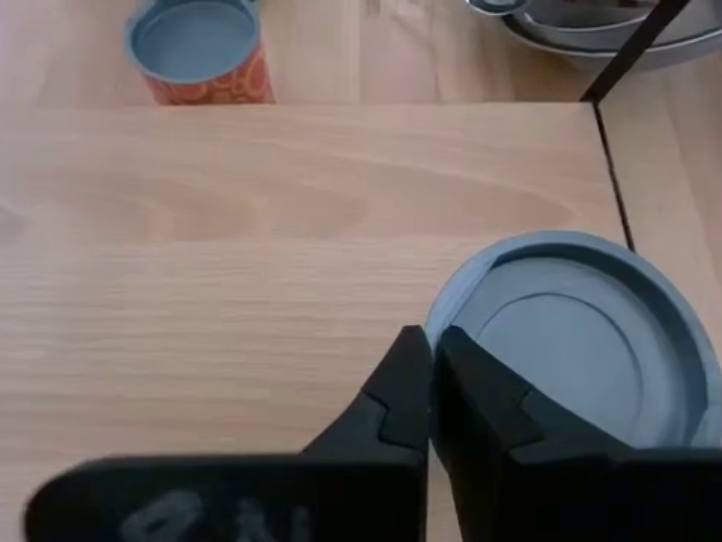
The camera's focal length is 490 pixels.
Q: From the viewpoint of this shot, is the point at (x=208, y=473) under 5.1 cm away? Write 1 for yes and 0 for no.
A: 1
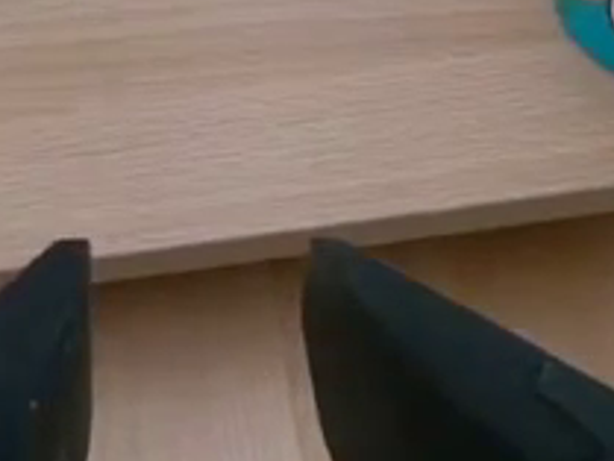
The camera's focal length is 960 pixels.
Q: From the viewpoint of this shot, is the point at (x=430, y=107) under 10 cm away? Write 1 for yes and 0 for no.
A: 0
